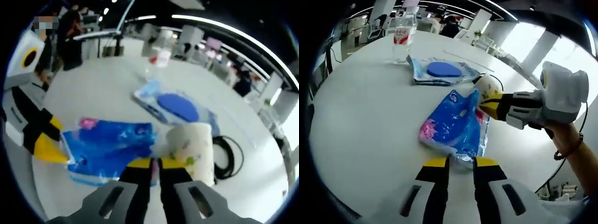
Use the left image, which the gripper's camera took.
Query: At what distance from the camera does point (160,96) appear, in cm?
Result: 23.9 cm from the camera.
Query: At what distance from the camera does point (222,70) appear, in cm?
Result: 156.8 cm from the camera.
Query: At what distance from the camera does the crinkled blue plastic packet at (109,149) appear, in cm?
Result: 12.2 cm from the camera.
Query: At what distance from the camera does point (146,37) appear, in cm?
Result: 361.0 cm from the camera.
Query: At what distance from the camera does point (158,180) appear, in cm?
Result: 11.4 cm from the camera.
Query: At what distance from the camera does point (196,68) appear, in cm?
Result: 69.4 cm from the camera.
